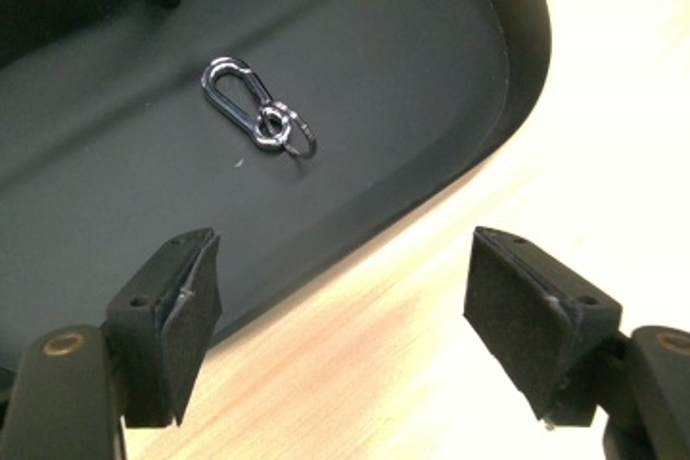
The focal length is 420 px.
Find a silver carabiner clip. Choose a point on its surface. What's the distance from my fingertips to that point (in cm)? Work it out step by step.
Where the fingertips would meet: at (338, 257), depth ≈ 11.4 cm
Silver carabiner clip: at (267, 129), depth ≈ 18.9 cm
Forward = object depth − fingertip depth = 18.9 − 11.4 = 7.5 cm
Right of the fingertips ≈ -2.6 cm
Down from the fingertips ≈ -5.3 cm
Straight-line distance = √(forward² + right² + down²) = √(7.5² + (-2.6)² + (-5.3)²) = 9.5 cm
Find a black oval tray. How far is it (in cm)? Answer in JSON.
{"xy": [75, 158], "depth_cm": 17.6}
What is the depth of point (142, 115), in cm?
18.3
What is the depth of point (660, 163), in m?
0.22
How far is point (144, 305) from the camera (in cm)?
7.1
